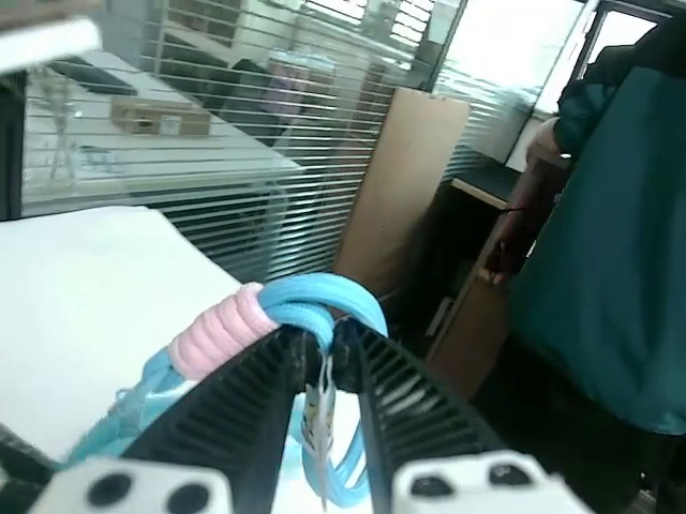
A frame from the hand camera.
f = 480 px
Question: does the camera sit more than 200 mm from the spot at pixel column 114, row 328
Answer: Yes

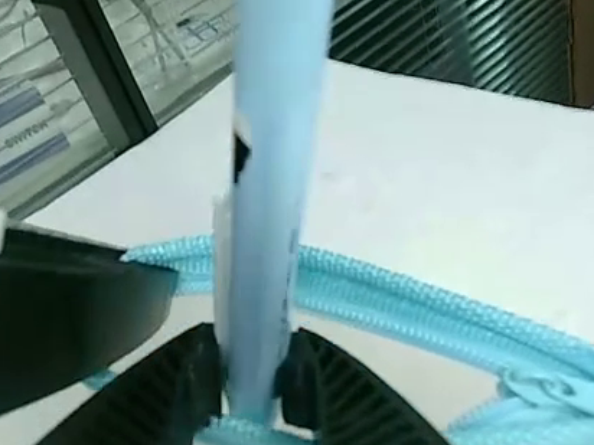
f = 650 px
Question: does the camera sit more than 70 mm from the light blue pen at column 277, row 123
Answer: Yes

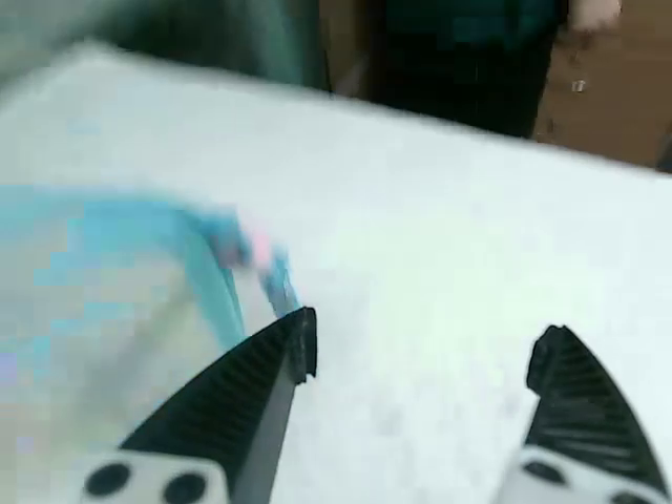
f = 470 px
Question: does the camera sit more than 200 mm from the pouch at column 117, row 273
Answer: Yes

